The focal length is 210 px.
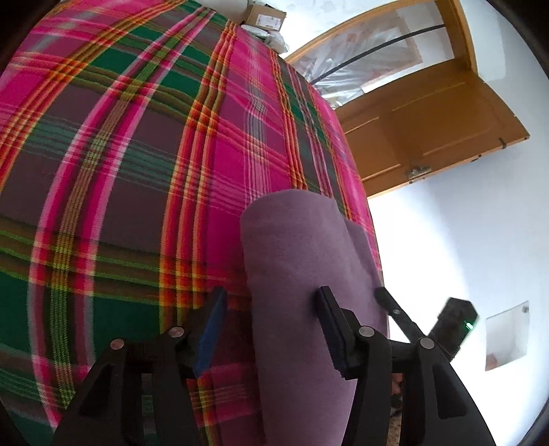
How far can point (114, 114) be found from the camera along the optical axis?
0.095 meters

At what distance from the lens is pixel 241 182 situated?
0.564 feet

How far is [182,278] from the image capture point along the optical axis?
0.111 meters

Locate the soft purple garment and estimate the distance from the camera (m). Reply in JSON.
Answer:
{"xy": [302, 274], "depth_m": 0.123}

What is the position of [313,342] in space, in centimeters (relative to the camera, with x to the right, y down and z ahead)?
(2.3, 6.2, 10.9)

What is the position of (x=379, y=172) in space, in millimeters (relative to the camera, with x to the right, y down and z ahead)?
(739, -441, 1297)

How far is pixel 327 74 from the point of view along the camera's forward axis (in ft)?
4.561

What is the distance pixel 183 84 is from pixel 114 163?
11.5cm

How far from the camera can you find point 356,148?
1.477 metres

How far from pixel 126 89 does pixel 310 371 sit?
0.234 m

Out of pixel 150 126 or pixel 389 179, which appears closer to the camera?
pixel 150 126

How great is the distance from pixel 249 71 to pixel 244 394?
0.384 meters

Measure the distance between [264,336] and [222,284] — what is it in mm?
42

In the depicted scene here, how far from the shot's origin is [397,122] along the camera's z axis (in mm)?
1239

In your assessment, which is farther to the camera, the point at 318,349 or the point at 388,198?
the point at 388,198

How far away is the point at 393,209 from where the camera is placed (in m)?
1.388

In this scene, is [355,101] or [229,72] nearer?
[229,72]

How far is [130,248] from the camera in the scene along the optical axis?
0.303ft
